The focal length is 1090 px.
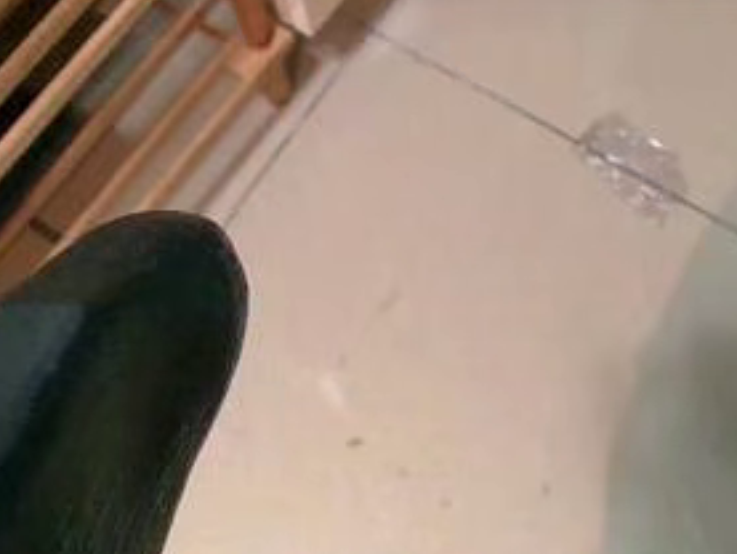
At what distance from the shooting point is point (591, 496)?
0.759 metres

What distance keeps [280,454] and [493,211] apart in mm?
233

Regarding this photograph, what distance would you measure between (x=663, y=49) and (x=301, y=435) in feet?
1.329

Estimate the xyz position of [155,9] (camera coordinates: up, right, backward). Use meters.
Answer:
(0.209, -0.165, -0.846)

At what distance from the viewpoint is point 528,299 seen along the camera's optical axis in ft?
2.619

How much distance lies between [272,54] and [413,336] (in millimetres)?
236

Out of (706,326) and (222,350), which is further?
(706,326)

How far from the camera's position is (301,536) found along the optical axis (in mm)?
769

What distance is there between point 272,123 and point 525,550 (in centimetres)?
36.5

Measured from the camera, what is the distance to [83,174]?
0.829 m

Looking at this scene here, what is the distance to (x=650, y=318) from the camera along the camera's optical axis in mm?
788

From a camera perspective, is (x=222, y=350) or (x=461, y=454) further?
(x=461, y=454)

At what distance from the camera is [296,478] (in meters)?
0.780

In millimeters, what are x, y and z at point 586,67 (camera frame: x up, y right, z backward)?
(165, 172, -836)

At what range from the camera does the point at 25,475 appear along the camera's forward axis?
0.215 feet

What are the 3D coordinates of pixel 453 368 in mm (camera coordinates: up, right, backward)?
(-65, 62, -790)

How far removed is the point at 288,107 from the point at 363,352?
0.661ft

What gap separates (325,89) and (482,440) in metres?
0.295

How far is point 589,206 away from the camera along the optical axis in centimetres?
81.1

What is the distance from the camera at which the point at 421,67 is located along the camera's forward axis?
0.846 meters
